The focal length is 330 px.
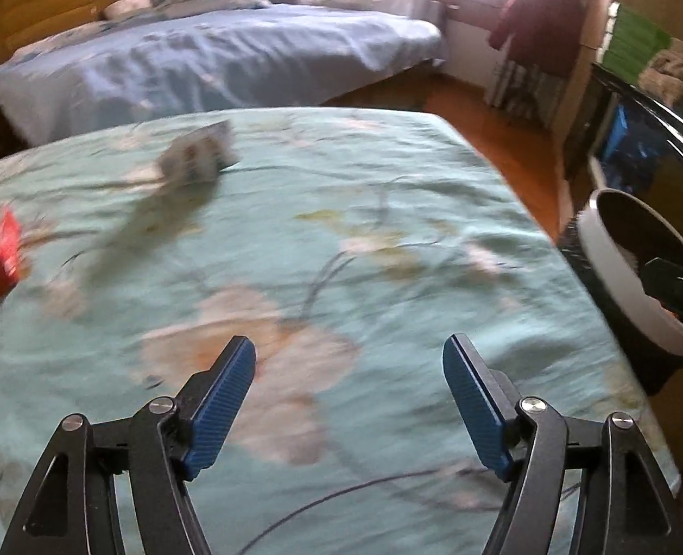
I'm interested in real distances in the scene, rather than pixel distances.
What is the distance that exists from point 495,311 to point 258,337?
0.14 m

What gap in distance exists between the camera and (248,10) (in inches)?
48.93

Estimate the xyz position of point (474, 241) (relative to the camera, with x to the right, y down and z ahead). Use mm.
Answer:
(99, -25, 235)

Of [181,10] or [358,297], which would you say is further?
[181,10]

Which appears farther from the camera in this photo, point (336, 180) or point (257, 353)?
point (336, 180)

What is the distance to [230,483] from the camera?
0.389 ft

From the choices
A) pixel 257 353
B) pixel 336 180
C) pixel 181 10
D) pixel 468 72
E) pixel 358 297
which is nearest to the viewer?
pixel 257 353

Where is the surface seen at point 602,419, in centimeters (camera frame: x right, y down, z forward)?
(15.7, 9.0, 14.4)

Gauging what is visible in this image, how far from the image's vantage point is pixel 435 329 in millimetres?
183

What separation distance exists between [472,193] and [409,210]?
2.90 inches

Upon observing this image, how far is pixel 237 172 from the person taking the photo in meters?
0.27

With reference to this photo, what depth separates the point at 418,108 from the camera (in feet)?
5.43

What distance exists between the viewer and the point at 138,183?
0.25 m

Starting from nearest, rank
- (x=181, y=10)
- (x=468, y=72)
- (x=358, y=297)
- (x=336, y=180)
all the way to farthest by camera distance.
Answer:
(x=358, y=297)
(x=336, y=180)
(x=181, y=10)
(x=468, y=72)

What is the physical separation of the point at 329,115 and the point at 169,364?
1.038 feet

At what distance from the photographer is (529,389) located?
0.16 meters

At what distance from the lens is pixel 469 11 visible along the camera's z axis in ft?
5.71

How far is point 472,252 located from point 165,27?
4.430 ft

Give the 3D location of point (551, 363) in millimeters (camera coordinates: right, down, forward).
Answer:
(127, 55, 170)

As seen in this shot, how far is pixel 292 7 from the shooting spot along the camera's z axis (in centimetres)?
137.7

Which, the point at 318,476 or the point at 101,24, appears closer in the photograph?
the point at 318,476

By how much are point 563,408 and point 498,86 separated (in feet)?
8.08

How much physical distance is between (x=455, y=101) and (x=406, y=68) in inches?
37.40
